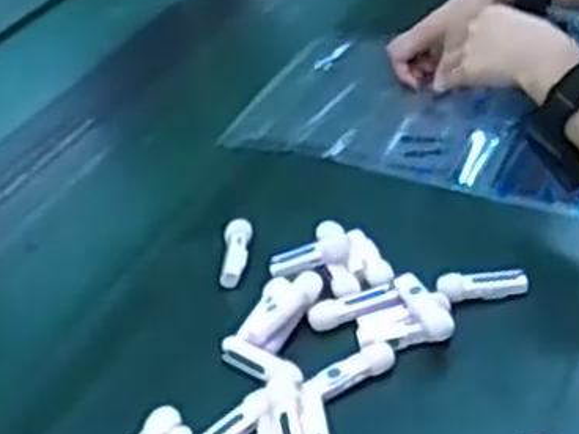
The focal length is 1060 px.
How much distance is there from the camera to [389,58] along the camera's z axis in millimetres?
1028

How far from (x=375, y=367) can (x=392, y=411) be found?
0.113ft

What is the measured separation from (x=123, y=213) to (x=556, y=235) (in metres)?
0.362

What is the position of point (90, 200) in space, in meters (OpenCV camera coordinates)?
(-0.171, -0.016, 0.947)

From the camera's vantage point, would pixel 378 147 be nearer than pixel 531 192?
No

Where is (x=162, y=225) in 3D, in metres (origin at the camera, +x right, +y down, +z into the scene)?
(-0.103, 0.006, 0.895)

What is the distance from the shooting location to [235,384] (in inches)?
28.02

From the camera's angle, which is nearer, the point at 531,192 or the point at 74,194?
the point at 531,192

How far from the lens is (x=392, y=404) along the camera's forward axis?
69.4cm

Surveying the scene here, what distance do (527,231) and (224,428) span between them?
296 millimetres

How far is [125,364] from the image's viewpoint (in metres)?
0.747

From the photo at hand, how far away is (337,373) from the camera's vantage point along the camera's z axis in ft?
2.305

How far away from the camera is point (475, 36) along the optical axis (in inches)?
31.81

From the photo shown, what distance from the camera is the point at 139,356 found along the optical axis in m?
0.750

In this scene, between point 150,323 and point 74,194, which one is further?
point 74,194

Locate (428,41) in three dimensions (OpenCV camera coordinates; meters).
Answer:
(0.134, -0.169, 1.003)

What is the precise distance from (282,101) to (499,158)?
0.242 metres

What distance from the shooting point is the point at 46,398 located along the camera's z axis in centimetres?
73.8

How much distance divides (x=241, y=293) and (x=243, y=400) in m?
0.114

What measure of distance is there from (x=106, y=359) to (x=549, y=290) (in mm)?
326

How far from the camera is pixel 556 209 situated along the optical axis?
82.9cm
